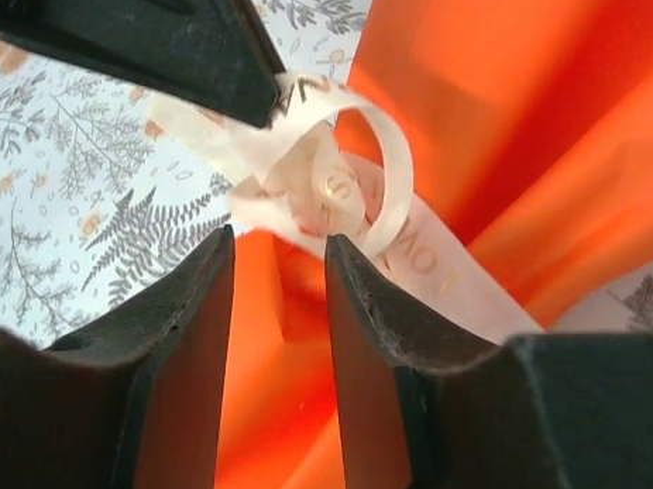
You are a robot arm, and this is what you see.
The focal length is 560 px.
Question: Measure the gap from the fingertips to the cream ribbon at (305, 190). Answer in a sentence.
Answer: The distance separating the cream ribbon at (305, 190) from the fingertips is 2.7 cm.

